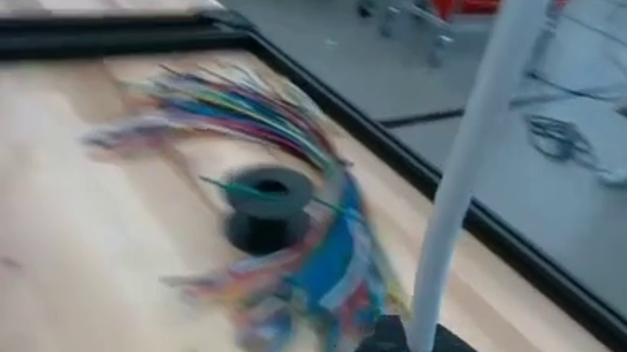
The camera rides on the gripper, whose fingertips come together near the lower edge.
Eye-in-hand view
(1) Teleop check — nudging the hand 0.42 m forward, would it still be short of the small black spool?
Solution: no
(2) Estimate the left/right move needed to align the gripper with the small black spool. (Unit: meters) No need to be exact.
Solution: left by 0.08
